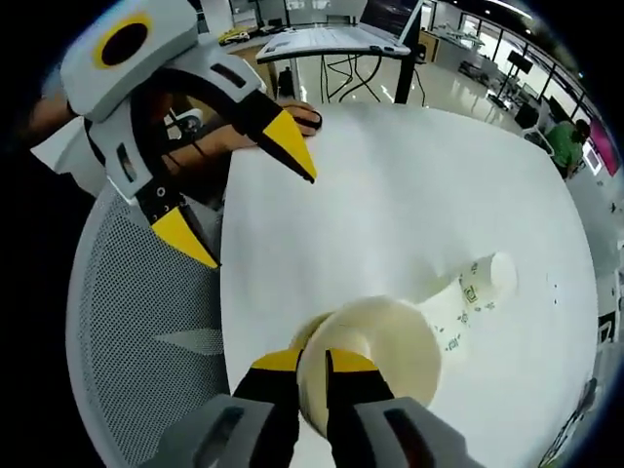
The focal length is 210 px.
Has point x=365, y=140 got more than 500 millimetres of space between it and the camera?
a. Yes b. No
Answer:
b
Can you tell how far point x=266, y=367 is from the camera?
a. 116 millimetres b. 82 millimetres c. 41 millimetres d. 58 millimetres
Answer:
b
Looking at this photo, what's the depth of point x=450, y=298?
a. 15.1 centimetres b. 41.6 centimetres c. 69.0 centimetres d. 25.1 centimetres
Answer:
a
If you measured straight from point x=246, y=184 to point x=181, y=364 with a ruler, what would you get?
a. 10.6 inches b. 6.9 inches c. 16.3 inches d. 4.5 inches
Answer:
a
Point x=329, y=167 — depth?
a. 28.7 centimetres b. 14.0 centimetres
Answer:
a
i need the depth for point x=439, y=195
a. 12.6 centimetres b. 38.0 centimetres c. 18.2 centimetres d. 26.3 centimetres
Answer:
d
